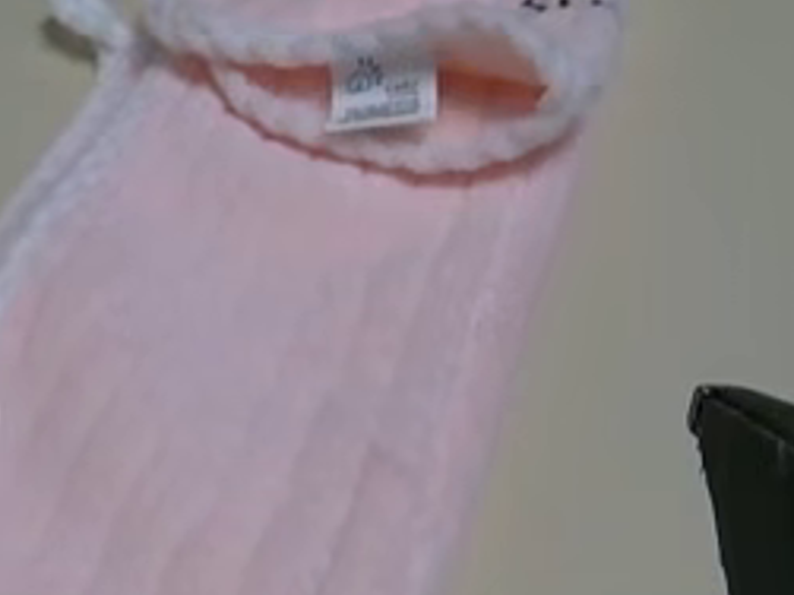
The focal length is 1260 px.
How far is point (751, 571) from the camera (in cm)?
10.9
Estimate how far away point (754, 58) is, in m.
0.347
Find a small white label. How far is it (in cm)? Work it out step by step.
Position in the image: (374, 90)
Opposite edges: (333, 95), (434, 85)
Apparent span = sqrt((434 - 333)^2 + (95 - 85)^2) = 101 px
Real span ≈ 2.4 cm
Depth = focal length * real span / apparent span = 1260 * 2.4 / 101 = 29.9 cm
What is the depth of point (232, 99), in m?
0.314
